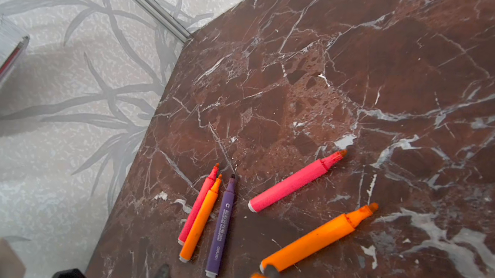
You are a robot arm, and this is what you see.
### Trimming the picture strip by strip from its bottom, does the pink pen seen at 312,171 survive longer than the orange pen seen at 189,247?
Yes.

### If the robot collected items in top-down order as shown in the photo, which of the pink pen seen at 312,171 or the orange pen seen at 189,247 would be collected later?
The orange pen.

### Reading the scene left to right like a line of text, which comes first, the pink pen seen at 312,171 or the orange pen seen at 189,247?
The orange pen.

